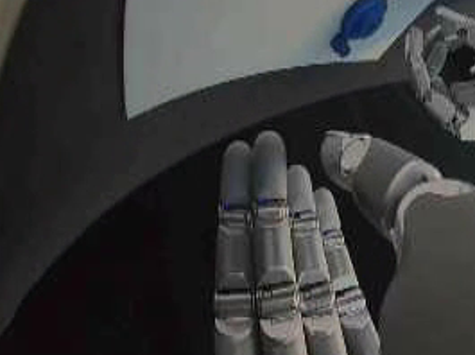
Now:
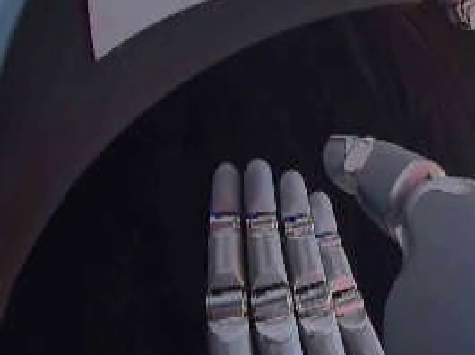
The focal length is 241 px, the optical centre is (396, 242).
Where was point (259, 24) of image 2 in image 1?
[276, 103]
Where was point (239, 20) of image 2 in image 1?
[259, 100]
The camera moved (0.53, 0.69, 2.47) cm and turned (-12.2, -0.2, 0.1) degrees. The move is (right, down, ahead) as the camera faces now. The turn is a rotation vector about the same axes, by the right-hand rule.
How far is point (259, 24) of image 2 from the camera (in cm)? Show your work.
In image 1: (276, 103)
Lens distortion: too large to triangulate
Depth by eye ≈ 22.0 cm
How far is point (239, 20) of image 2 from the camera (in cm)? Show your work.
In image 1: (259, 100)
Lens distortion: too large to triangulate
Depth by eye ≈ 18.5 cm
